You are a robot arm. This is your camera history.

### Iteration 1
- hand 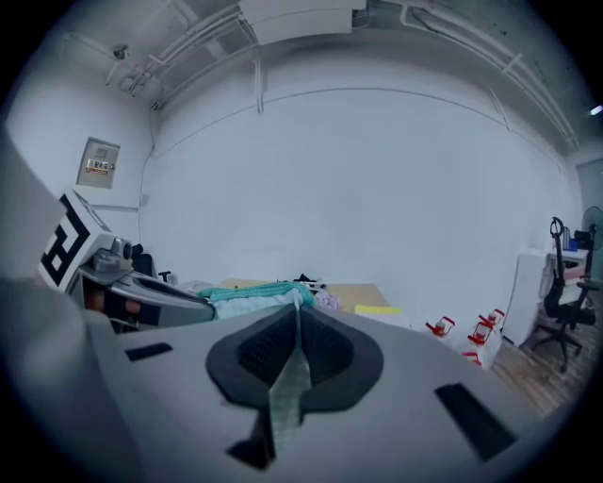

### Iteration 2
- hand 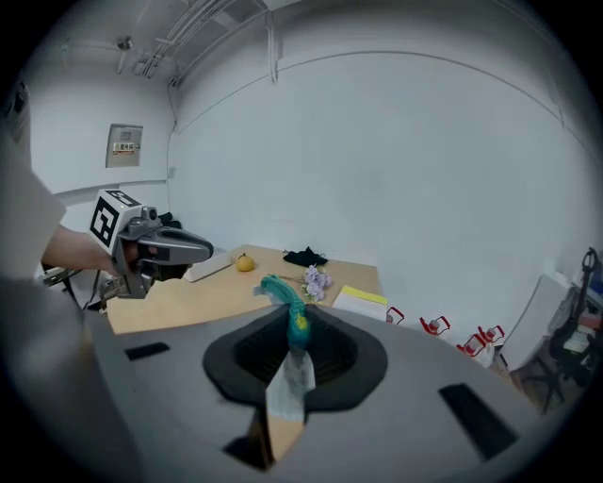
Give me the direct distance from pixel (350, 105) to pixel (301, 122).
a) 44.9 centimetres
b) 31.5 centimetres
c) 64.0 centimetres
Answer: b
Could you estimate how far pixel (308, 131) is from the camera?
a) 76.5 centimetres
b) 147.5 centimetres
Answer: a
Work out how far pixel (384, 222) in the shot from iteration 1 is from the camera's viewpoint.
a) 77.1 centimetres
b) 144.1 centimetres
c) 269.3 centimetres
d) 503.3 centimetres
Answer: a
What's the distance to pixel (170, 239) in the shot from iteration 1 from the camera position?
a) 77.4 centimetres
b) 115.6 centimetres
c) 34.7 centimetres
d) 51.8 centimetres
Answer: b
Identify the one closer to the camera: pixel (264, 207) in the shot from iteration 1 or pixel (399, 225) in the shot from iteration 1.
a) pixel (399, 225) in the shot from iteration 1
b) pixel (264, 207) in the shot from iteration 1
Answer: a
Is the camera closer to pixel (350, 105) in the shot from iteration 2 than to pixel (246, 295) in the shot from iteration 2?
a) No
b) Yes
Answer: a
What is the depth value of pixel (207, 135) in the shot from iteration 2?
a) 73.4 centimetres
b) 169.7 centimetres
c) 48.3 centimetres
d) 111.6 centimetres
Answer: d
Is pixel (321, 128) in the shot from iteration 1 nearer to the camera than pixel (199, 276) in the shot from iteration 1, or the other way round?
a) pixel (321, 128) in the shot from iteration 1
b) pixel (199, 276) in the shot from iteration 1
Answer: a
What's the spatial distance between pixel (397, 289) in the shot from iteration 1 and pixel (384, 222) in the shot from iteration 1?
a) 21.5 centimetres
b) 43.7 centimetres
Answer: b
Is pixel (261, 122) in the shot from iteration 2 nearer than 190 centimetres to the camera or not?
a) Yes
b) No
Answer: a
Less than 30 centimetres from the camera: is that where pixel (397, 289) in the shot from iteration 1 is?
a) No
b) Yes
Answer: a
